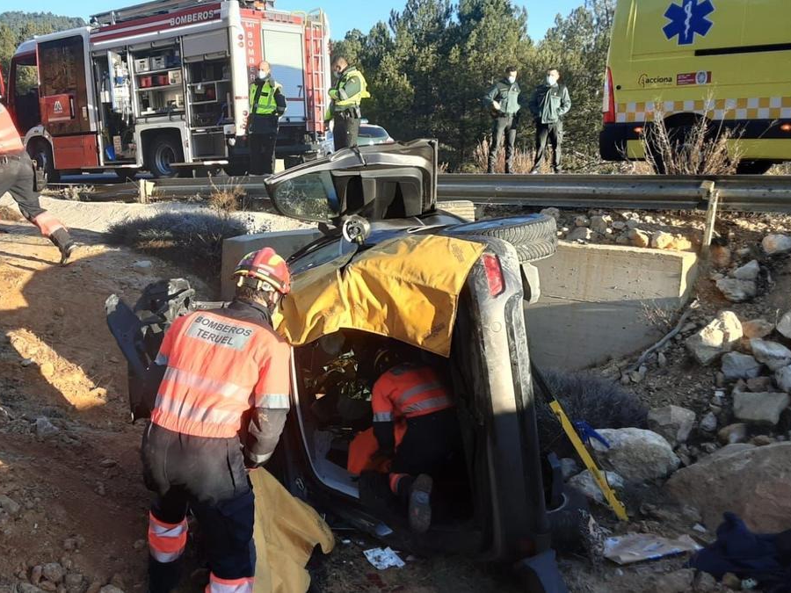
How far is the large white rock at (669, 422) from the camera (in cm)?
443.0
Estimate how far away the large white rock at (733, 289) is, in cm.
527.0
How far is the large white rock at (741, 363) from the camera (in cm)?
464.8
